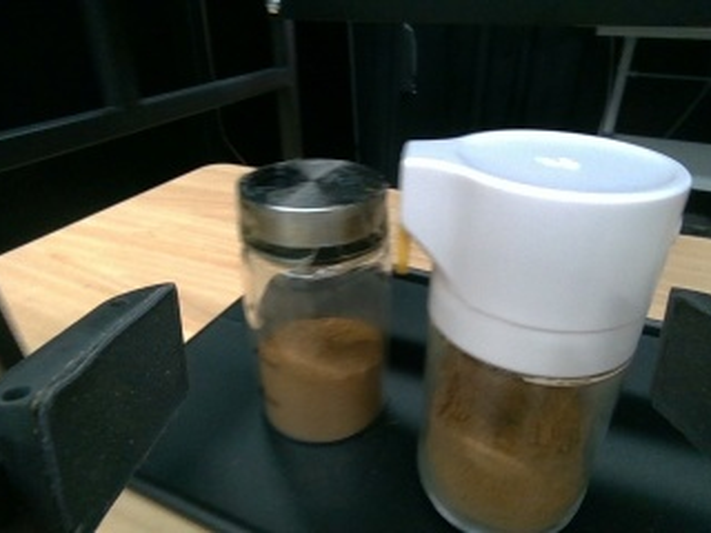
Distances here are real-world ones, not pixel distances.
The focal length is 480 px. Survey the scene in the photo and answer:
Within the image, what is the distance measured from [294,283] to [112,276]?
21.3 cm

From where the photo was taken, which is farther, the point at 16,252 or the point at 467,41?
the point at 467,41

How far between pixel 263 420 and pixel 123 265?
0.619 ft

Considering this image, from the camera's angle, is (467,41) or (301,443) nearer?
(301,443)

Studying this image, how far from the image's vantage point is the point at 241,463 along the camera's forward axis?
180mm

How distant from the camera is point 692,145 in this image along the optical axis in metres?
1.603

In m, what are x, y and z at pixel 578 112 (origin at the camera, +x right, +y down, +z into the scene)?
(0.849, -0.586, 1.797)

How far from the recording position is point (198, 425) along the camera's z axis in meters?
0.194

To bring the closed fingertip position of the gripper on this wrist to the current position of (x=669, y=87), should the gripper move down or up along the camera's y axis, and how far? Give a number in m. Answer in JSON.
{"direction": "up", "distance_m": 0.618}

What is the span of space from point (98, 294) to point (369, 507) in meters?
0.220

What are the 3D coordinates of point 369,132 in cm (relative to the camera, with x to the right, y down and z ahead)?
(5.1, -45.1, 162.3)

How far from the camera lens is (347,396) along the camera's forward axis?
17.8 centimetres

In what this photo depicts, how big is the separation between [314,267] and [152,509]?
0.346 ft

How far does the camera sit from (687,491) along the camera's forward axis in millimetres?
159

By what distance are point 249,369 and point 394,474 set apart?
0.085 m

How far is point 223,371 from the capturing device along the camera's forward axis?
0.737 feet

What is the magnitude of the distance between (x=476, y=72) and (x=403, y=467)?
2008 millimetres

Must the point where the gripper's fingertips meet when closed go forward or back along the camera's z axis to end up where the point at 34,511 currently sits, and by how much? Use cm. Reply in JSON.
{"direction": "back", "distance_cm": 5.4}

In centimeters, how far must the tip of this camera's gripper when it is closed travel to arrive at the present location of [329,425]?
9.1

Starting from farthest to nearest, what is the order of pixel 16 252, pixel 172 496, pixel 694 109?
1. pixel 694 109
2. pixel 16 252
3. pixel 172 496

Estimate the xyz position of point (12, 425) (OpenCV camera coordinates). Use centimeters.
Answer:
(-3.9, 1.8, 5.5)

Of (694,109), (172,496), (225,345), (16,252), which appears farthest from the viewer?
(694,109)

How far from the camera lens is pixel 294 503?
165 mm

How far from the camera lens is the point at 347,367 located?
0.172m

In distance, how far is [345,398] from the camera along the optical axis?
178 mm

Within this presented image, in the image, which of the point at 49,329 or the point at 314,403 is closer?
the point at 314,403

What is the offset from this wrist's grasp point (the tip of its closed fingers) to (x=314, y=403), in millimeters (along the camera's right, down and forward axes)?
(-28, 44, 66)
